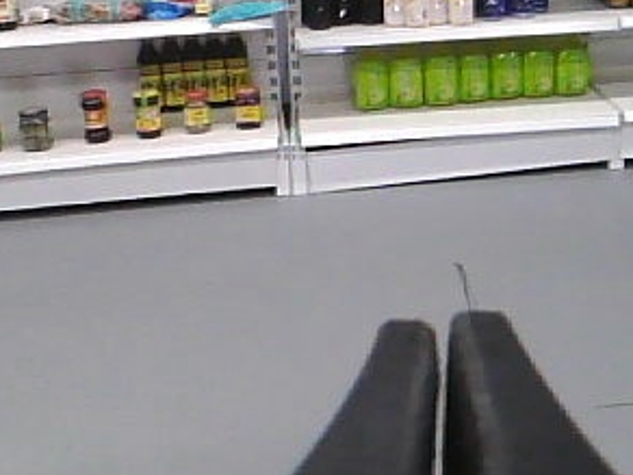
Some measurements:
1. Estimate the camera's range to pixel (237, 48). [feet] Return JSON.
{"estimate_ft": 10}
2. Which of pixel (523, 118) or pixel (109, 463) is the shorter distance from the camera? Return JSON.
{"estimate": "pixel (109, 463)"}
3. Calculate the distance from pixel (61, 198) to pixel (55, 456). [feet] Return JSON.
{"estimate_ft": 4}
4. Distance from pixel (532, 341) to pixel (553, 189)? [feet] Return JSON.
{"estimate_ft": 3}
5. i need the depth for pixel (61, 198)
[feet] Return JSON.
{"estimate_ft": 9}
